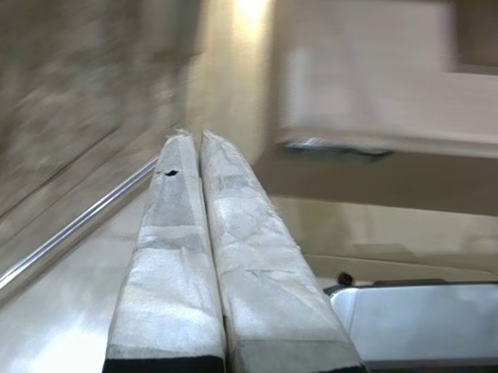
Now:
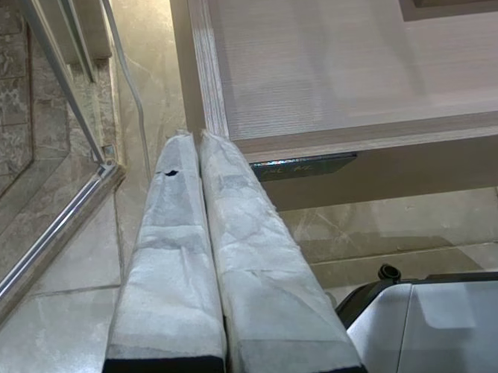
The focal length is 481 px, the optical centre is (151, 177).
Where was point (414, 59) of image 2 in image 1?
[449, 101]
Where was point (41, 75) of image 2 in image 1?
[137, 58]
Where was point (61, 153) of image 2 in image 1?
[143, 125]
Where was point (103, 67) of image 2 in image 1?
[189, 62]
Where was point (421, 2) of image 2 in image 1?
[464, 59]
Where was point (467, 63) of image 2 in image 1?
[491, 113]
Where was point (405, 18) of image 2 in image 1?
[449, 68]
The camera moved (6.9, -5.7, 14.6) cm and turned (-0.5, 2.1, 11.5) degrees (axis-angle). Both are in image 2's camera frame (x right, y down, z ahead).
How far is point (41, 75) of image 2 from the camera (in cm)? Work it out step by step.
In image 1: (137, 58)
Lens distortion: small
Without the rotation = (137, 58) rotated by (0.5, -2.1, -11.5) degrees = (95, 60)
Parallax in x = 95 - 41 = 54 px
Pixels from centre = 95 - 151 = -56 px
Depth = (focal length * move right - pixels from centre * move ahead) / parallax = (481 * 6.9 - (-56) * 14.6) / 54 = (3318.9 - (-817.6)) / 54 = 4136.5 / 54 = 76.6 cm
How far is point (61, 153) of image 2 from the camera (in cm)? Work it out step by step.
In image 1: (143, 125)
Lens distortion: small
Without the rotation = (143, 125) rotated by (0.5, -2.1, -11.5) degrees = (115, 125)
Parallax in x = 115 - 61 = 54 px
Pixels from centre = 115 - 151 = -36 px
Depth = (focal length * move right - pixels from centre * move ahead) / parallax = (481 * 6.9 - (-36) * 14.6) / 54 = (3318.9 - (-525.6)) / 54 = 3844.5 / 54 = 71.2 cm
